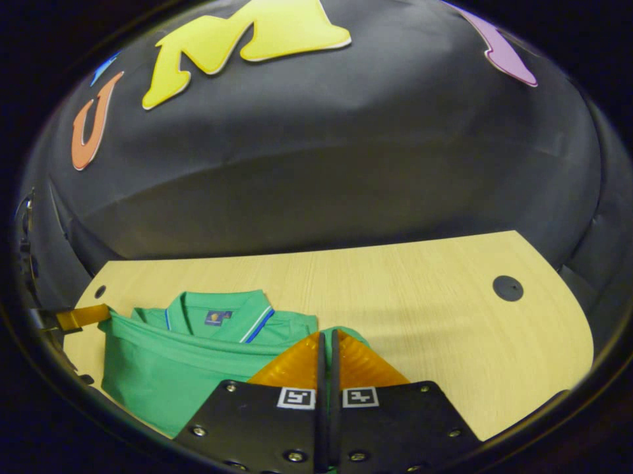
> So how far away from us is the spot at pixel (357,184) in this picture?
Roughly 28.3 centimetres
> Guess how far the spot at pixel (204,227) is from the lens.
Roughly 34.2 centimetres
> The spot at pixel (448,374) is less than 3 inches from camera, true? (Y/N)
N
